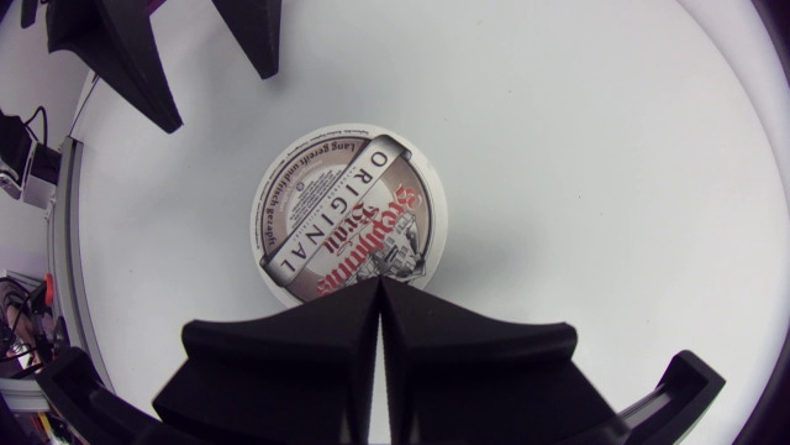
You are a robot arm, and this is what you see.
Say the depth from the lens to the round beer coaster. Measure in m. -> Roughly 0.13 meters
